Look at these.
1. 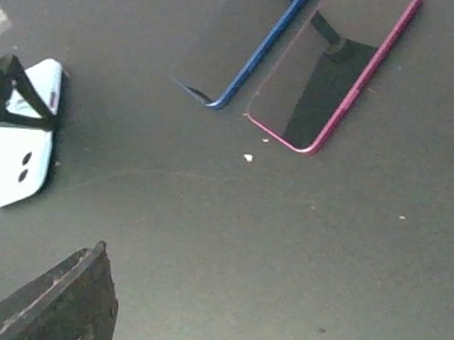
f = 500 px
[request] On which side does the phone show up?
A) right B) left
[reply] A
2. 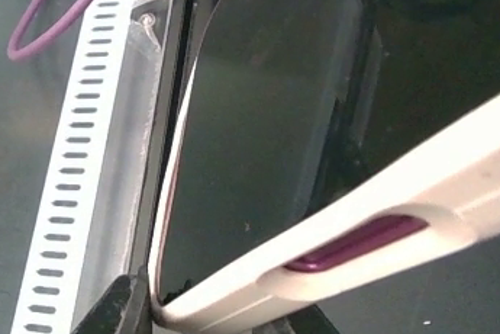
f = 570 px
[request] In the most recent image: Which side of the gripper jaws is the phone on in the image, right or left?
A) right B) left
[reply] A
